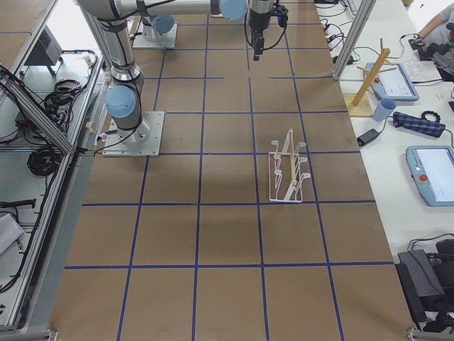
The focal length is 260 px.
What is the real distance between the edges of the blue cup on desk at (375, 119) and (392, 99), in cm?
12.5
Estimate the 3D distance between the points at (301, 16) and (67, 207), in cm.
209.7
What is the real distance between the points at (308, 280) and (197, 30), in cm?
150.7
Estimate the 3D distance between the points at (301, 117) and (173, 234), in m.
0.804
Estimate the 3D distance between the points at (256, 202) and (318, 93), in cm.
69.8
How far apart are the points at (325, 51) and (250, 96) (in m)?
0.574
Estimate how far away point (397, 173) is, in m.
1.211
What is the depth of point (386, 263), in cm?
94.0
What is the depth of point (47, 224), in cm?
171.9
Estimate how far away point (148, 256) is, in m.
0.965
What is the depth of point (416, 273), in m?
0.925
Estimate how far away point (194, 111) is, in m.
1.303
